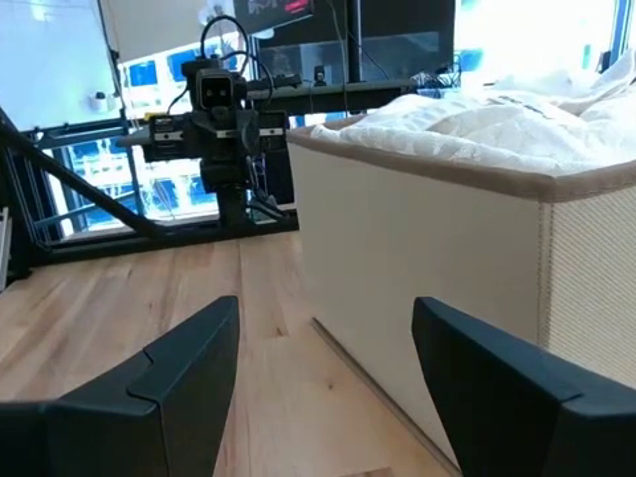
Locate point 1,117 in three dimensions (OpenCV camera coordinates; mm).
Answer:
(-488, -188, 619)

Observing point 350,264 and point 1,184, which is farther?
point 1,184

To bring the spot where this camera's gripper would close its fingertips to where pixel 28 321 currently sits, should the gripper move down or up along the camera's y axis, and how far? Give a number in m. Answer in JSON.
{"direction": "down", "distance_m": 0.087}

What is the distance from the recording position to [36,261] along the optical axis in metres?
0.696

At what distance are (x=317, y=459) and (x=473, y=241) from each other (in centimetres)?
19.2

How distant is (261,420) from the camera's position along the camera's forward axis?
1.106ft

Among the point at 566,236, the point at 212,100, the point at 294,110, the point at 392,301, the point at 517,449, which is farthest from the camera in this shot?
the point at 294,110

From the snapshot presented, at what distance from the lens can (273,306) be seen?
0.510 metres

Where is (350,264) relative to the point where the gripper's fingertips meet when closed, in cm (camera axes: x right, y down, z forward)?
(2.3, 0.1, 23.3)

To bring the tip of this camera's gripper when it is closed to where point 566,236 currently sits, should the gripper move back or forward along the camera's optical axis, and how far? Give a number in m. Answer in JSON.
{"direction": "forward", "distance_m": 0.072}

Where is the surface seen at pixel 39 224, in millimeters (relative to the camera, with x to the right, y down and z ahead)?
(-481, -24, 697)

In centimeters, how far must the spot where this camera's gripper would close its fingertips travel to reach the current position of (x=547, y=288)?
12.3

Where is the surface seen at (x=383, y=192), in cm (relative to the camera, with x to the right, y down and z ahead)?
(3.9, -2.8, 26.8)

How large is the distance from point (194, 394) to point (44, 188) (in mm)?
789

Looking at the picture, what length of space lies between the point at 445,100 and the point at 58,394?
0.413 m

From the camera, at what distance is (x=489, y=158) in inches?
7.83

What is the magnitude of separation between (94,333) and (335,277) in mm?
303

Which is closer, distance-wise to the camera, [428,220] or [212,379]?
[212,379]

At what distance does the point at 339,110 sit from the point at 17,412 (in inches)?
46.48

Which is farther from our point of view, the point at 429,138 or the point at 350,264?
the point at 350,264

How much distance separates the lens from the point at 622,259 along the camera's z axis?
0.653 feet

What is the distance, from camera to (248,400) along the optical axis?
0.359 meters

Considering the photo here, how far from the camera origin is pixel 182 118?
0.559 m

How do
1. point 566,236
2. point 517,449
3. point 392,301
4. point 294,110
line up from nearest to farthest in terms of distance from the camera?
point 517,449, point 566,236, point 392,301, point 294,110

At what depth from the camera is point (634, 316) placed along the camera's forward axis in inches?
8.52

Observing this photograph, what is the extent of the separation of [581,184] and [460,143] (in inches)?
2.26

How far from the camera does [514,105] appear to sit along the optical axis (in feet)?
0.822
